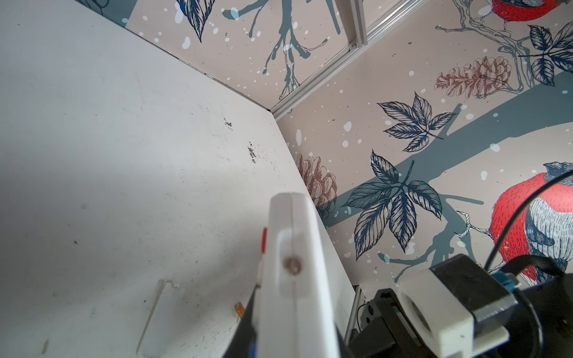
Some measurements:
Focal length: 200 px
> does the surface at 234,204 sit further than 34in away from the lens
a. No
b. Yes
a
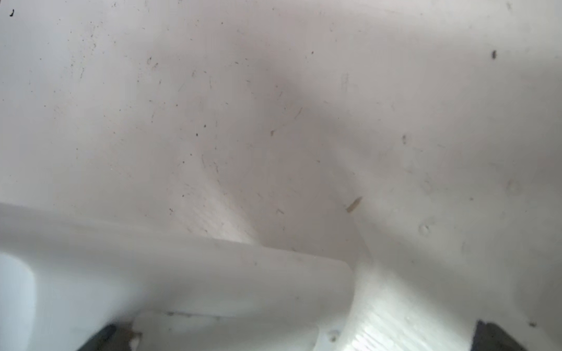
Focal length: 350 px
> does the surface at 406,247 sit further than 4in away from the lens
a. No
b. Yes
b
